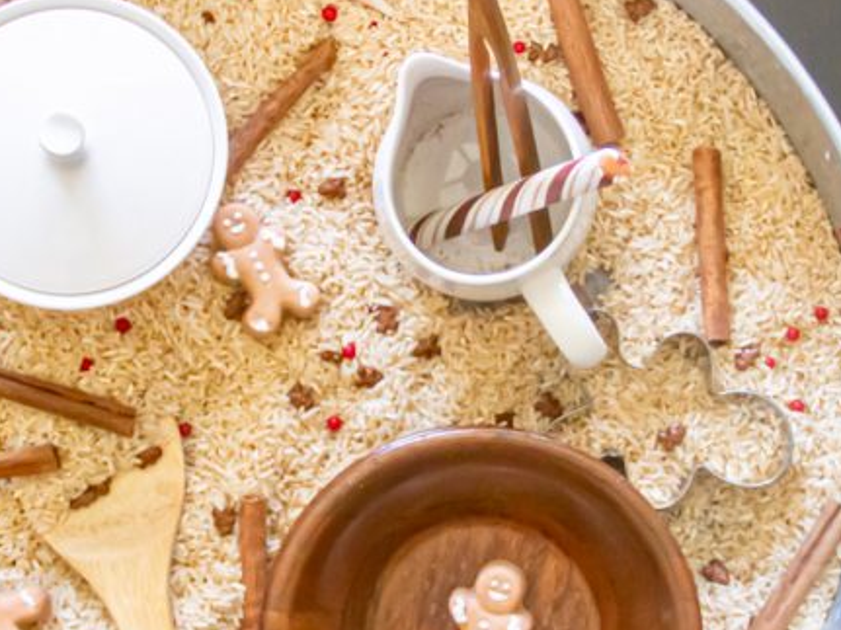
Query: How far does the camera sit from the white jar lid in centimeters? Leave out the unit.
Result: 79
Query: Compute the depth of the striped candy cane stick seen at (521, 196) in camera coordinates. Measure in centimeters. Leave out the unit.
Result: 77
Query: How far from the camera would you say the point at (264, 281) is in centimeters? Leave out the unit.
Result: 86
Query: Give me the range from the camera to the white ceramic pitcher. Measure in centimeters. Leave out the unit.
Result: 88
